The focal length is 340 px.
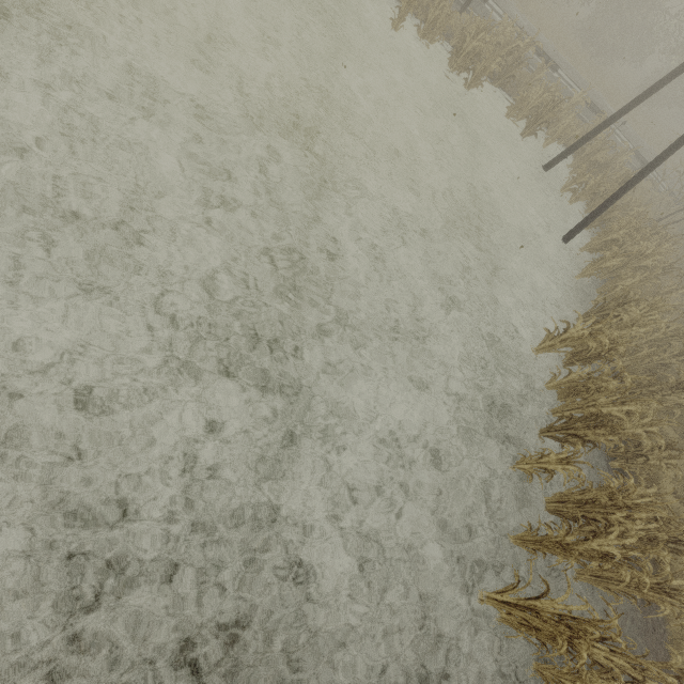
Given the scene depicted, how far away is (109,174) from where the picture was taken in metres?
4.99

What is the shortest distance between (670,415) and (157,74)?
15.9 metres

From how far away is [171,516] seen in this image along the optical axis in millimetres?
3840

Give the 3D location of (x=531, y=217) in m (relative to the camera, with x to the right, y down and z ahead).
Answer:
(6.56, -4.30, 11.82)

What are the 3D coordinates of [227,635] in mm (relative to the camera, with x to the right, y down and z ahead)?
(-1242, 3172, 3697)

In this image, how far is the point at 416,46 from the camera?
40.9 ft

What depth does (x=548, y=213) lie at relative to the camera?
12.7 meters

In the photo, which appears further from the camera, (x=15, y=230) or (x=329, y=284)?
(x=329, y=284)

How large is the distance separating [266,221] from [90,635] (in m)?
5.77

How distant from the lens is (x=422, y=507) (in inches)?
215

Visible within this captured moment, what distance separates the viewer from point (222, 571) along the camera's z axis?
3887mm

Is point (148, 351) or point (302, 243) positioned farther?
point (302, 243)

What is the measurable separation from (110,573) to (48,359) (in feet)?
7.76

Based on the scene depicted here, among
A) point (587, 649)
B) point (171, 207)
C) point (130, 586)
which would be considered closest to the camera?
point (130, 586)

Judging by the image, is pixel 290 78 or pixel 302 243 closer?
pixel 302 243

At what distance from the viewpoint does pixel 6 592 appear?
3059 millimetres

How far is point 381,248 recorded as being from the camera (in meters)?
7.33

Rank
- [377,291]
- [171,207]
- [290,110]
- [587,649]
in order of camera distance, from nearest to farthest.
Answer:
1. [587,649]
2. [171,207]
3. [377,291]
4. [290,110]

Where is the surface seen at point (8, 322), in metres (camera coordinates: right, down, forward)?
(-3.69, -0.22, 3.78)

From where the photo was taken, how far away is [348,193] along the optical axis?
7520mm

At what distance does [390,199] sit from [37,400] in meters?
7.52
